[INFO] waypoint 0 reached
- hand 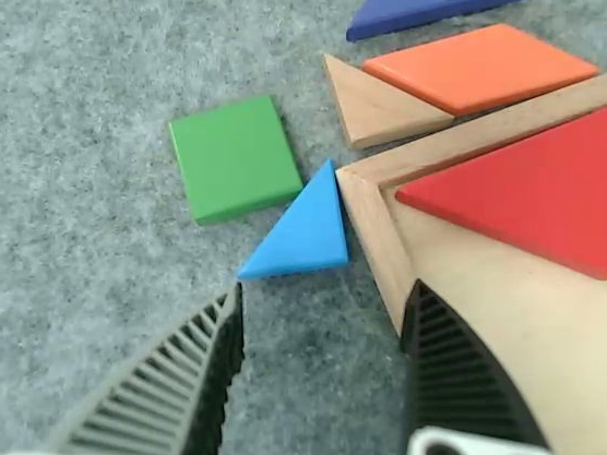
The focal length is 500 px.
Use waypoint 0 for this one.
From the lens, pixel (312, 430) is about 13.2cm away.
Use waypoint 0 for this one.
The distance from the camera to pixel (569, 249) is 13.9cm.
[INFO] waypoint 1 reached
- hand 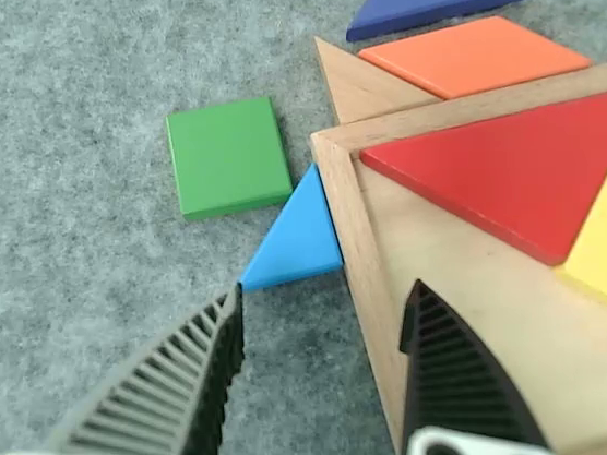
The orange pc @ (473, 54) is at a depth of 15.8cm.
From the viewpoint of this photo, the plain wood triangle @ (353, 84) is 15.1cm away.
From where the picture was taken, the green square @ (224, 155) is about 14.0cm away.
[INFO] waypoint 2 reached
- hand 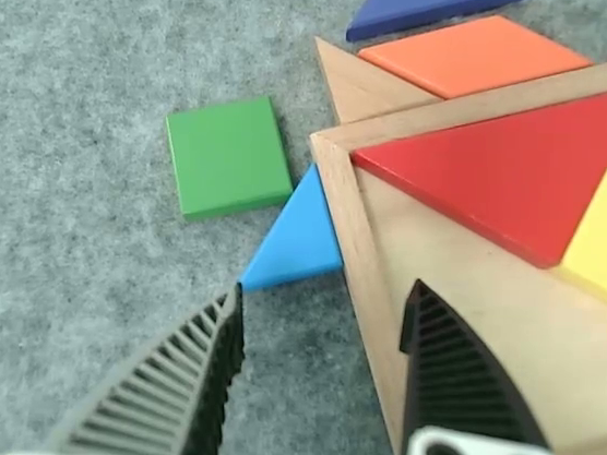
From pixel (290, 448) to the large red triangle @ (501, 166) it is 9.6cm.
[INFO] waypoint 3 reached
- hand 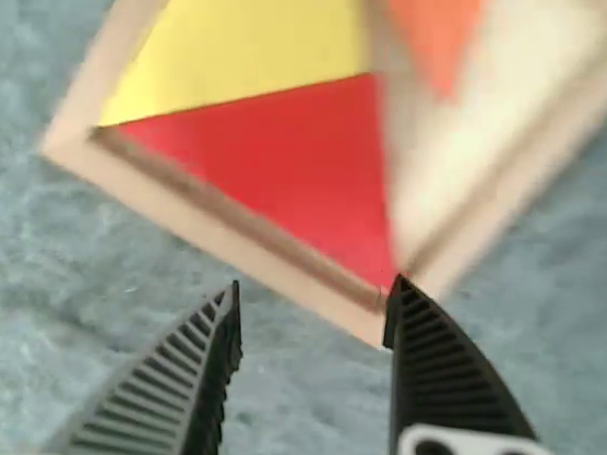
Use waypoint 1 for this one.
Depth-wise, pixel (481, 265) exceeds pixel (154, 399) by 5.3cm.
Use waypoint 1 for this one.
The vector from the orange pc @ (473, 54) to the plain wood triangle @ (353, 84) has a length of 4.0cm.
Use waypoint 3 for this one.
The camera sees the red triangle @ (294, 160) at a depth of 13.3cm.
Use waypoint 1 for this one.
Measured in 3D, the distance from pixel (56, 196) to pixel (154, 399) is 7.9cm.
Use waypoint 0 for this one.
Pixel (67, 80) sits 15.1cm from the camera.
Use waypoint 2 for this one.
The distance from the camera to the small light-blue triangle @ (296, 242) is 13.3cm.
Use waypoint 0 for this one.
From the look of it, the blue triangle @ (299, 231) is 13.2cm from the camera.
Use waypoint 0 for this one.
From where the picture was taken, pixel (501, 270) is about 14.1cm away.
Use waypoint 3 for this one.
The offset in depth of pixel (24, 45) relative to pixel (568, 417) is -6.4cm.
